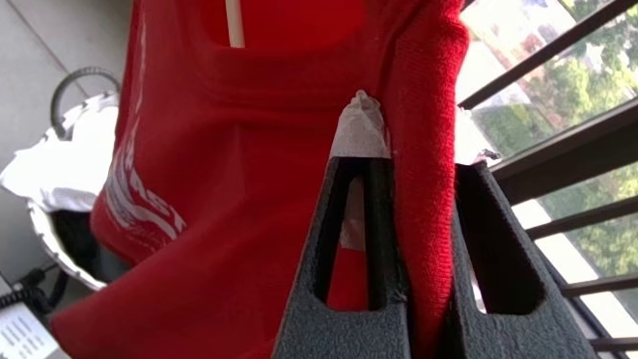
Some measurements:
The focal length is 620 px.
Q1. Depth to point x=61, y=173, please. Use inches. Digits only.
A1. 37.9

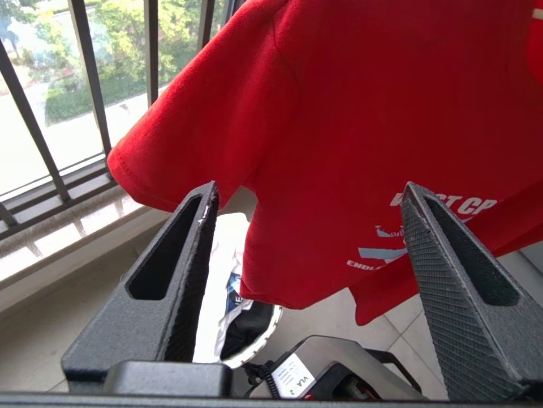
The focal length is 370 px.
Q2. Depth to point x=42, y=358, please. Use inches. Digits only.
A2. 42.3

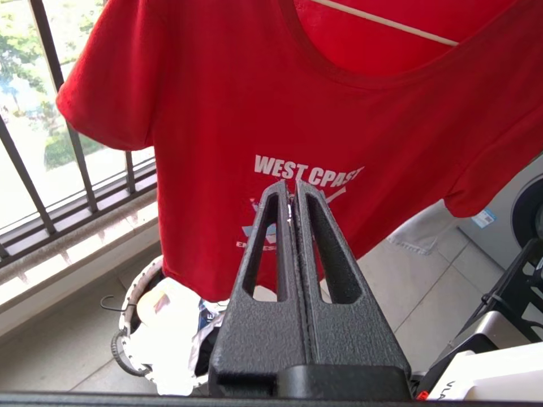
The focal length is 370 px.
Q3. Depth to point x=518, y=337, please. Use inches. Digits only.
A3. 21.9

